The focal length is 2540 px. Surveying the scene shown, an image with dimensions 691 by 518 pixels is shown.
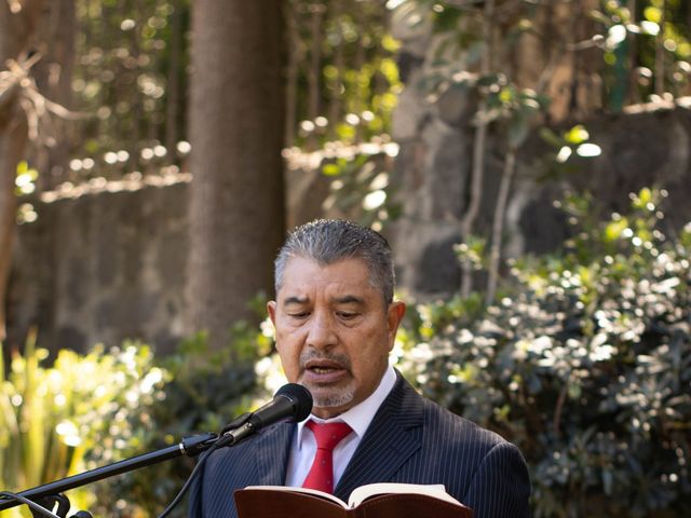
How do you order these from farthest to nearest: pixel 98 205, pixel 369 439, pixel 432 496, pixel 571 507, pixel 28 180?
1. pixel 98 205
2. pixel 28 180
3. pixel 571 507
4. pixel 369 439
5. pixel 432 496

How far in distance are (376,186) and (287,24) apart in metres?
5.81

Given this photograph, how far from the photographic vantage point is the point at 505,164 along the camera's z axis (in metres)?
12.2

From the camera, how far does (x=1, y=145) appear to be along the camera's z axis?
1443cm

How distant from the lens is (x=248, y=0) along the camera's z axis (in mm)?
14215

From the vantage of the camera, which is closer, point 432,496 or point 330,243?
point 432,496

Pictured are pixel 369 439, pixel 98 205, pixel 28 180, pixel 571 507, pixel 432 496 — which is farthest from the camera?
pixel 98 205

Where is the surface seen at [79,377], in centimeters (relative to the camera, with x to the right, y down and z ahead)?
(-141, 63, 1343)

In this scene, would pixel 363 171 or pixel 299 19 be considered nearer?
pixel 363 171

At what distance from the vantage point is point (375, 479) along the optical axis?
5.96m

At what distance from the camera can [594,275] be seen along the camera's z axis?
9.25 m

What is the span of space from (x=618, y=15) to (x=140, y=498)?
9.64ft

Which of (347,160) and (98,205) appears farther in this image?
(98,205)

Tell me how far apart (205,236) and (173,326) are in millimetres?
3070

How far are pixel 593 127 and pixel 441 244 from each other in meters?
1.29

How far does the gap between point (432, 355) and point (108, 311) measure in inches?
360

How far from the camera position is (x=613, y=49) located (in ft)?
39.7

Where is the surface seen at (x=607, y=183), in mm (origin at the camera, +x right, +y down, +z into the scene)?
(1190, -341, 11522)

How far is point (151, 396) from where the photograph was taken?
11.3 m

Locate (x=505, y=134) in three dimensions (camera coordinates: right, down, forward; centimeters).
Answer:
(78, -61, 1236)

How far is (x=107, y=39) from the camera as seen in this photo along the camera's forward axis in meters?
22.3

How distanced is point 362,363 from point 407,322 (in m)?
4.66

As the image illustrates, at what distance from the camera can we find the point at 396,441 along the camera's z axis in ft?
20.0
